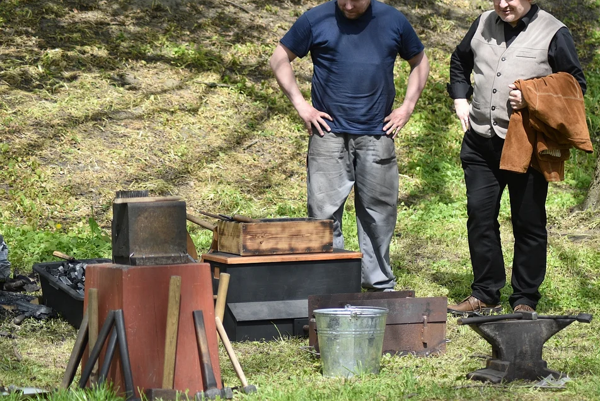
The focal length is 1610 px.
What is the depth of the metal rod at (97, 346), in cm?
713.7
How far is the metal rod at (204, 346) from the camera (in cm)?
732.4
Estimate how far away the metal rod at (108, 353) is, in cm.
707.0
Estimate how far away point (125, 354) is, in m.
7.059
